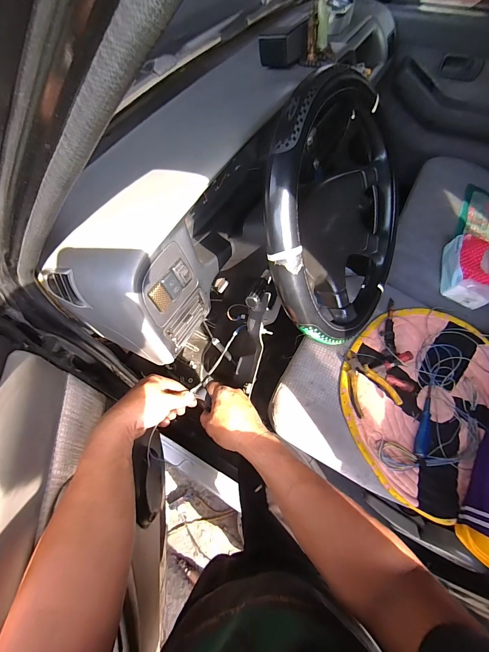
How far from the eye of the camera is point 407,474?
0.618 meters

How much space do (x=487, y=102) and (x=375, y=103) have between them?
1020 mm

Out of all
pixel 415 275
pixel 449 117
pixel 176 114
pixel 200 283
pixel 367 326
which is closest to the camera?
pixel 200 283

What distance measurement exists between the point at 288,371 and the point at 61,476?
484mm

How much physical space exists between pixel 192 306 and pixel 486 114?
1.356 meters

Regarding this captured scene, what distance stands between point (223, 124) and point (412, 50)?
0.952 m

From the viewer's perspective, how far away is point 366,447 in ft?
2.024

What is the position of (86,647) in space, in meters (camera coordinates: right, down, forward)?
(-0.144, 0.293, 0.263)

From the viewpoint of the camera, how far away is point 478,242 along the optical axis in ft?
2.656

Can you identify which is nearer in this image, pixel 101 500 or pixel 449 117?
pixel 101 500

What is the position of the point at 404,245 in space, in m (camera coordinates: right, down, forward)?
(0.476, -0.241, 0.860)

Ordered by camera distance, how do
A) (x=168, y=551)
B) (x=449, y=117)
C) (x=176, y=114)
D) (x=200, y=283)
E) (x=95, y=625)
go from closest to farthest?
(x=95, y=625) → (x=200, y=283) → (x=176, y=114) → (x=449, y=117) → (x=168, y=551)

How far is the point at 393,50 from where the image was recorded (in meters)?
0.984

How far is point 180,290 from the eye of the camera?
41.1 centimetres

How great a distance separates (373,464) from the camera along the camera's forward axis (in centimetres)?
60.7

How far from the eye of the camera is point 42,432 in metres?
0.365

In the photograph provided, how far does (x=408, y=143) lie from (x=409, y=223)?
1.600 ft

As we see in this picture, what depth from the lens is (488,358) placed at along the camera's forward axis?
0.746 metres

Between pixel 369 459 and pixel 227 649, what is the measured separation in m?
0.437

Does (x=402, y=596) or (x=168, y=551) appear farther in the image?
(x=168, y=551)

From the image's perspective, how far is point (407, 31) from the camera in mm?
990

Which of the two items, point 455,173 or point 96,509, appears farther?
point 455,173

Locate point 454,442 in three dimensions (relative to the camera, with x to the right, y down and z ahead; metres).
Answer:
(0.486, 0.269, 0.668)
